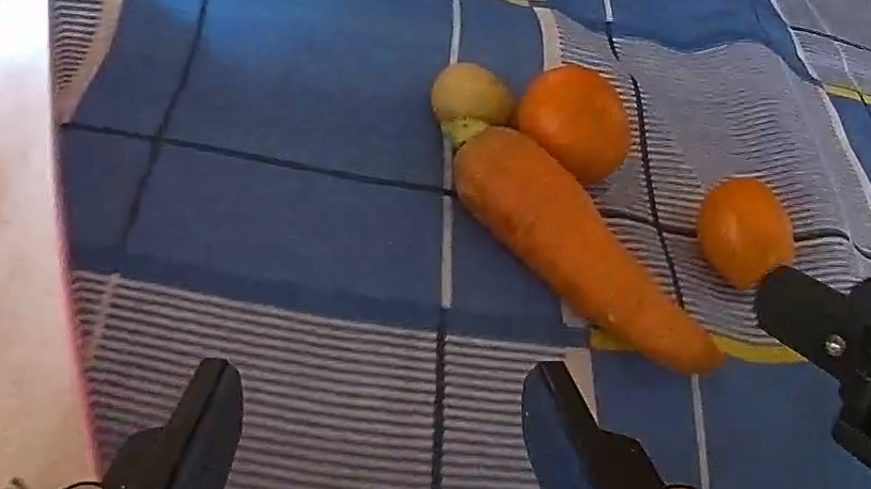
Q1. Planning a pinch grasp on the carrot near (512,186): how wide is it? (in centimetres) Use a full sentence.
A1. The estimated width of the carrot near (512,186) is 2.4 centimetres.

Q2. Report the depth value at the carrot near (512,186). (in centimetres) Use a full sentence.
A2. The estimated depth of the carrot near (512,186) from the camera is 19.1 centimetres.

